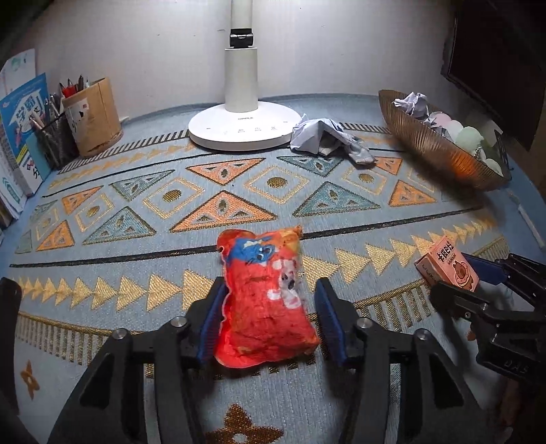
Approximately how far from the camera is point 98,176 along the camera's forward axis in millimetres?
206

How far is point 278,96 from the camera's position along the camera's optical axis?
33.1cm

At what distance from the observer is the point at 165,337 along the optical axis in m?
0.065

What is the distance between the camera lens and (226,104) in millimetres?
271

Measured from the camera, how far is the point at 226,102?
270 millimetres

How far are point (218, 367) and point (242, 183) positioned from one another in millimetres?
154

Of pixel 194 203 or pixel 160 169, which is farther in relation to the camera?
pixel 160 169

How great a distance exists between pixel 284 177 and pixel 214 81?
0.247 metres

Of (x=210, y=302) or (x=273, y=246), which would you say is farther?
(x=273, y=246)

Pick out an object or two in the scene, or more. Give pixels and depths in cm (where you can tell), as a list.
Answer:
- red snack bag (263, 307): 9.2 cm
- box (447, 266): 11.4 cm
- dark screen (495, 68)
- crumpled grey cloth (328, 140): 22.4 cm
- patterned tablecloth (137, 239): 14.7 cm

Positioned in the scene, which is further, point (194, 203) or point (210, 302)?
point (194, 203)

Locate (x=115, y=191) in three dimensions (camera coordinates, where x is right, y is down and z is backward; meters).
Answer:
(-0.174, -0.041, -0.186)

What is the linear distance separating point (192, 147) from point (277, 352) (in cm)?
24.1

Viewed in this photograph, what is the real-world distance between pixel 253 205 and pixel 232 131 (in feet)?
0.385

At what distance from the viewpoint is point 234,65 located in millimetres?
218

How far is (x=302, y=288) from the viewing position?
0.129 meters

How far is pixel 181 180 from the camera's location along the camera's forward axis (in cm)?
19.5

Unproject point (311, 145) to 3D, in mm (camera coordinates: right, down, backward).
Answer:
(46, -91, -218)
